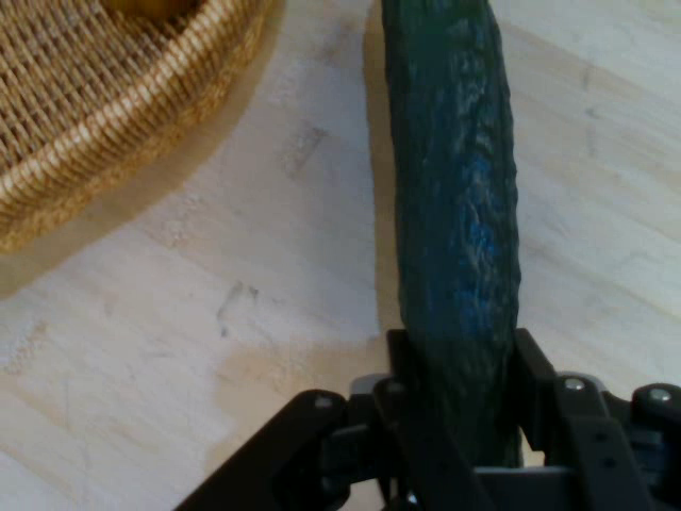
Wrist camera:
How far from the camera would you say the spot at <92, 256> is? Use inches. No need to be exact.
10 in
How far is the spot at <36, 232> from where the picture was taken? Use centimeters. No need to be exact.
22 cm
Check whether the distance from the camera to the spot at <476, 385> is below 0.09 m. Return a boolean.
false
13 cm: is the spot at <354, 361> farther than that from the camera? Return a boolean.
true
